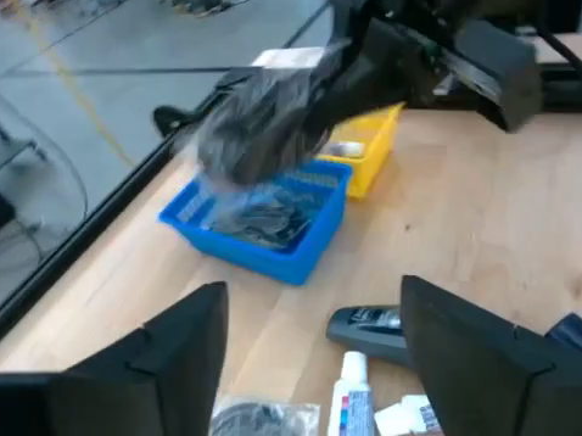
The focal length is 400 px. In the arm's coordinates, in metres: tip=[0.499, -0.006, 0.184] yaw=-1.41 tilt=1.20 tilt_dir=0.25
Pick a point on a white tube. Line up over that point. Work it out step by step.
White tube: pixel (351, 390)
Spot straight below the gripper: below the picture
Error right in the picture ≈ 0.001 m
Error up in the picture ≈ 0.050 m
Picture right, in the arm's axes = (cos(yaw), sin(yaw)) = (cos(-1.41), sin(-1.41)) = (0.160, -0.987)
Picture up, in the arm's axes = (-sin(yaw), cos(yaw)) = (0.987, 0.160)
Move = error right * picture right + error up * picture up = 0.001 * (0.160, -0.987) + 0.050 * (0.987, 0.160) = (0.050, 0.007) m
Target = tip + move = (0.499, -0.006) + (0.050, 0.007) = (0.549, 0.001) m
Distance to move = sqrt(0.050^2 + 0.007^2) = 0.050 m
Lined up to begin with (within 0.02 m)? 0.050 >= 0.02, so no
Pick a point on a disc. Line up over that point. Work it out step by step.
Disc: pixel (261, 119)
Spot straight below the gripper: below the picture
Error right in the picture ≈ -0.024 m
Error up in the picture ≈ 0.146 m
Picture right, in the arm's axes = (cos(yaw), sin(yaw)) = (cos(-1.41), sin(-1.41)) = (0.160, -0.987)
Picture up, in the arm's axes = (-sin(yaw), cos(yaw)) = (0.987, 0.160)
Move = error right * picture right + error up * picture up = -0.024 * (0.160, -0.987) + 0.146 * (0.987, 0.160) = (0.140, 0.047) m
Target = tip + move = (0.499, -0.006) + (0.140, 0.047) = (0.639, 0.041) m
Distance to move = sqrt(0.140^2 + 0.047^2) = 0.148 m
Lined up to begin with (within 0.02 m)? 0.148 >= 0.02, so no
